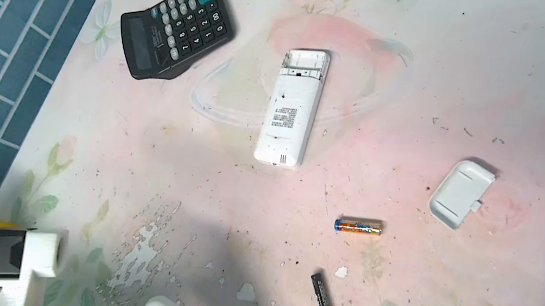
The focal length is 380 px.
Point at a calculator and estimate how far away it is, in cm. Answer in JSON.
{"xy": [171, 34], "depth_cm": 50.9}
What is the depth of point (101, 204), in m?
0.50
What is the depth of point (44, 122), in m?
0.61
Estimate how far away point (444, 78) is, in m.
0.37
